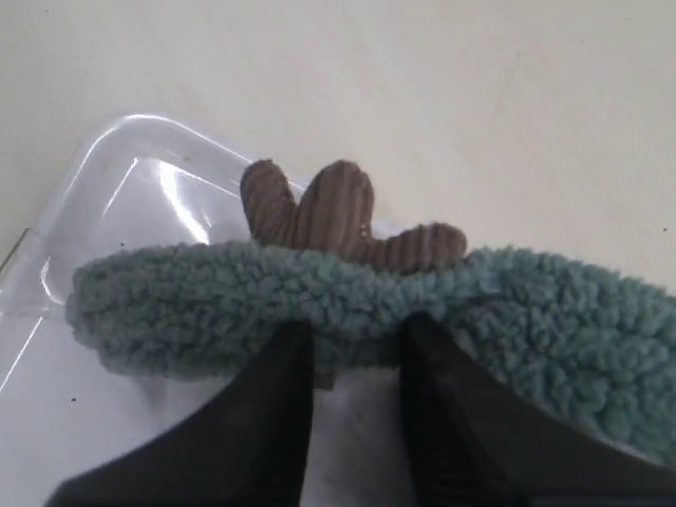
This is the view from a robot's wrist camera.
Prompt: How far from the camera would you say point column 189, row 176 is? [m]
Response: Approx. 0.243 meters.

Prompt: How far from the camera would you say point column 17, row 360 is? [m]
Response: Approx. 0.218 meters.

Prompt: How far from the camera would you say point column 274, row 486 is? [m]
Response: Approx. 0.067 meters.

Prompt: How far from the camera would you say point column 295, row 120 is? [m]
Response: Approx. 0.260 meters.

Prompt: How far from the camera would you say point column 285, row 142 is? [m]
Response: Approx. 0.258 meters.

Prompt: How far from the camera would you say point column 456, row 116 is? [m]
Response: Approx. 0.288 meters.

